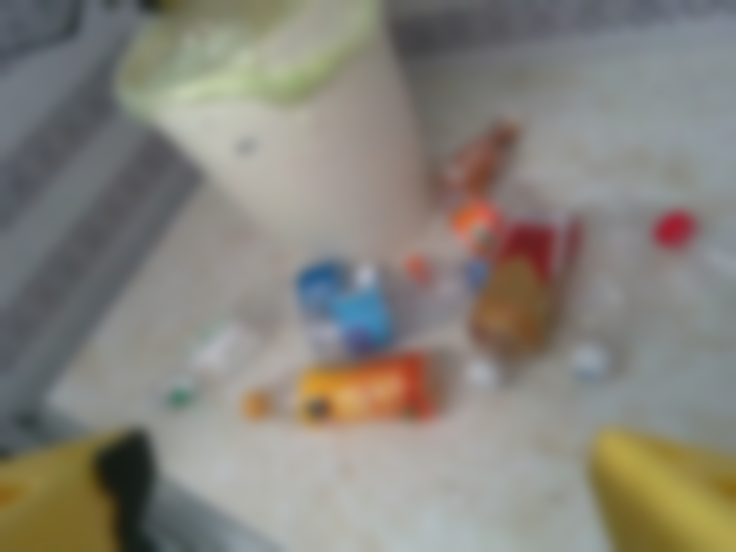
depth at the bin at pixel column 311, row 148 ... 15.8 inches
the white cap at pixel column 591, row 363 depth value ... 14.5 inches
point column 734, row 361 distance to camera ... 14.2 inches
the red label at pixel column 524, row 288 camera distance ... 15.7 inches
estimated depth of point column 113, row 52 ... 30.1 inches
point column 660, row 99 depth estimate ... 21.1 inches
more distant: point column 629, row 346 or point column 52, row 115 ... point column 52, row 115
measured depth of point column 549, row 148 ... 22.2 inches
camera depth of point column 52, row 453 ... 3.1 inches
